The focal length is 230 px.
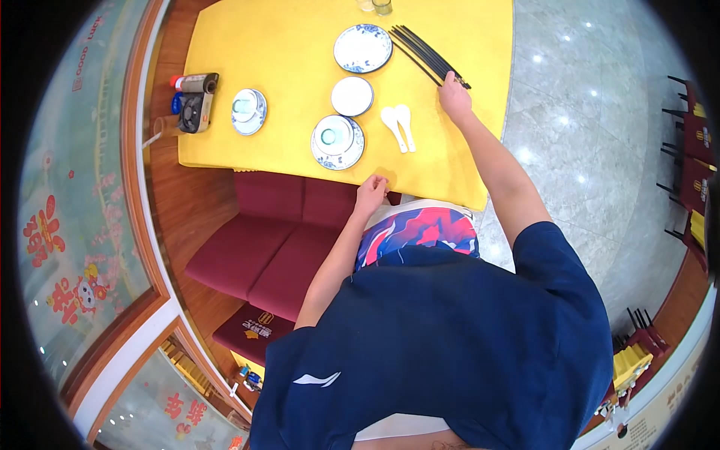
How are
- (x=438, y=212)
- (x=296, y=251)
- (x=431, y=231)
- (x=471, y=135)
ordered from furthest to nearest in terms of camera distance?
(x=296, y=251), (x=438, y=212), (x=431, y=231), (x=471, y=135)

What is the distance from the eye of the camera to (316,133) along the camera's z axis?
57.9 cm

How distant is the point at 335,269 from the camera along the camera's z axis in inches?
17.74

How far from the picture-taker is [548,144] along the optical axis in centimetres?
108.7

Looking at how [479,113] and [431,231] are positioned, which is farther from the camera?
[479,113]

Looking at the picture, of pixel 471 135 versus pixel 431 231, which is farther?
pixel 431 231

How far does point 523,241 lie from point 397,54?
1.890ft

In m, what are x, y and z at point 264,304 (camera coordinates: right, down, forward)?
(-0.365, 0.250, 0.687)

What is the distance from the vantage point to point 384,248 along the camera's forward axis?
1.547 ft

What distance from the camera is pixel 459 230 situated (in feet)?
1.56

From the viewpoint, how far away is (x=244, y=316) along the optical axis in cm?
119.3

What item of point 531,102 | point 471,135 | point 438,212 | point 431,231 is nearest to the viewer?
point 471,135

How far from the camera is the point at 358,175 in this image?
0.67 metres

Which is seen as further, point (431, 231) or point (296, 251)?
point (296, 251)

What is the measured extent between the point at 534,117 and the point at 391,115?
112.4 centimetres

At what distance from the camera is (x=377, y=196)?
569mm

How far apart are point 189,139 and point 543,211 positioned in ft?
3.82

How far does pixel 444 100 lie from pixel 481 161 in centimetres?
20.6

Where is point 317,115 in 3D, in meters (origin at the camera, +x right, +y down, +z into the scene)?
(-0.162, -0.341, 0.613)

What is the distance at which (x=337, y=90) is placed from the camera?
52.4 centimetres

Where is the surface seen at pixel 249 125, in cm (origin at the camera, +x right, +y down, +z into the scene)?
(-41.9, -35.8, 64.3)

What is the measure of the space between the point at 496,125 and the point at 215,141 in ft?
3.24

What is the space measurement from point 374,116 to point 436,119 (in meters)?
0.17
